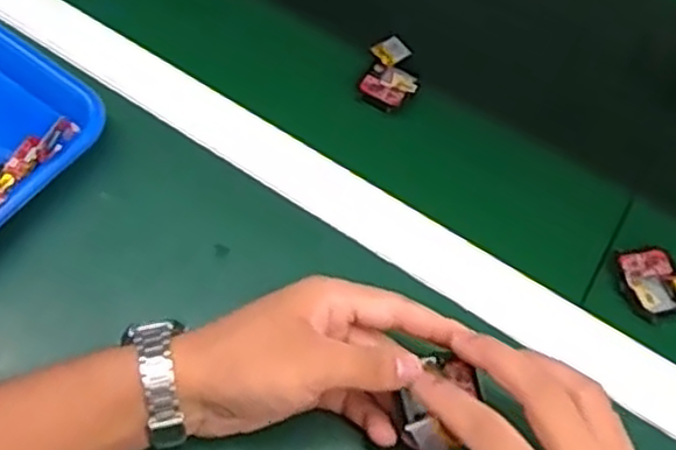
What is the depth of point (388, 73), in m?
0.558
